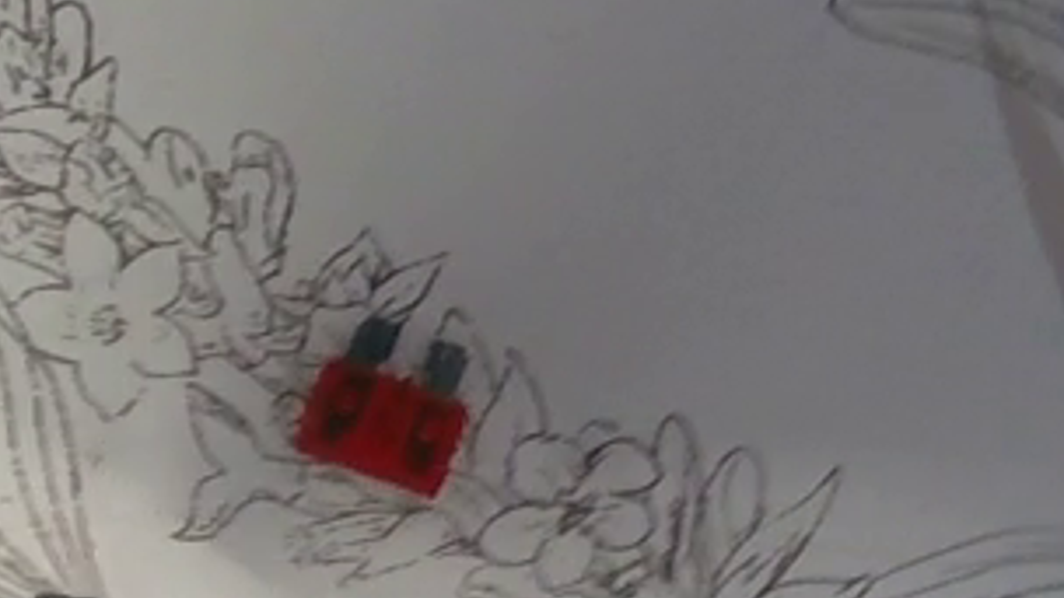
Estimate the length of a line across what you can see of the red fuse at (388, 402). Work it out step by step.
Real size ≈ 1.8 cm
Opposite edges: (319, 378), (464, 430)
Size in pixels = √((464 − 319)² + (430 − 378)²) = 154 px
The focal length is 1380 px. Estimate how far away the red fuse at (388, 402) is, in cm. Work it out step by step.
Distance = focal length × real size / size in pixels = 1380 × 1.8 / 154 = 16.1 cm
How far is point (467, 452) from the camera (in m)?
0.170
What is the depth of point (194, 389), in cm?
16.6
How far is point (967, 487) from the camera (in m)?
0.174
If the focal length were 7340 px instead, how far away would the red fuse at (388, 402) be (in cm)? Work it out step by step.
Distance = focal length × real size / size in pixels = 7340 × 1.8 / 154 = 85.8 cm
